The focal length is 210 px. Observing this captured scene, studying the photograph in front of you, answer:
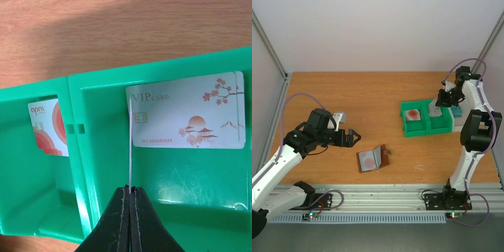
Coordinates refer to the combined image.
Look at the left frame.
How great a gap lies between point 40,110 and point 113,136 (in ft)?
0.36

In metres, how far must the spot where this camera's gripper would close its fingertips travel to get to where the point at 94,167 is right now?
0.05

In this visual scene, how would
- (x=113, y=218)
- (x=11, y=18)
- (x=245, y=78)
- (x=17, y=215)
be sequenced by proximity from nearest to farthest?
(x=113, y=218) → (x=245, y=78) → (x=17, y=215) → (x=11, y=18)

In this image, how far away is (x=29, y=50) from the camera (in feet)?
0.79

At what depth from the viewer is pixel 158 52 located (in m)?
0.18

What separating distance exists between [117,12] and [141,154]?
13.6 cm

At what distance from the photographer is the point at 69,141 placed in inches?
5.67

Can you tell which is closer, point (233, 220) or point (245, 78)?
point (245, 78)

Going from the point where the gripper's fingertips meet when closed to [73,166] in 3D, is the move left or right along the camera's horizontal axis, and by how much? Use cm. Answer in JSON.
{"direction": "left", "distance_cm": 3.9}

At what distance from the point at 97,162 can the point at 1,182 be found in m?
0.12

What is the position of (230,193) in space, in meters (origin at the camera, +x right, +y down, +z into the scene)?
(0.092, 0.060, 0.180)

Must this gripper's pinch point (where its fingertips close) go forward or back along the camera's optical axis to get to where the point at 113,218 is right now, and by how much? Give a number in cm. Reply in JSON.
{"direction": "back", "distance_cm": 3.0}

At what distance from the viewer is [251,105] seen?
143mm

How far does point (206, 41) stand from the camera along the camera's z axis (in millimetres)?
165

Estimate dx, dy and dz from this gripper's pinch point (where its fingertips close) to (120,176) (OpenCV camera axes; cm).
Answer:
(-0.6, 0.8, 7.5)

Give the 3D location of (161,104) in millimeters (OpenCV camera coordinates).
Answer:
(29, -18, 168)

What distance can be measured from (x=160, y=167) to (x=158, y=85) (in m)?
0.08

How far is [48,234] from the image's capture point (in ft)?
0.76

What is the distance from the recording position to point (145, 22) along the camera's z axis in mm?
181

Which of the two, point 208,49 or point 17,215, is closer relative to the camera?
point 208,49

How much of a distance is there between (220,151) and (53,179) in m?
0.20

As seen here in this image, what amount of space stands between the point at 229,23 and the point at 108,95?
0.11 metres

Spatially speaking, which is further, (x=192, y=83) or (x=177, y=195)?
(x=177, y=195)

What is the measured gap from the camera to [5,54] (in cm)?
25.8

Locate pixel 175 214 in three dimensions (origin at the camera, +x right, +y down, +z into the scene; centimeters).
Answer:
(5.0, 8.8, 20.6)

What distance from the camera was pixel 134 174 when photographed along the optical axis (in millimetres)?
215

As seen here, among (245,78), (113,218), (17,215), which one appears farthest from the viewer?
(17,215)
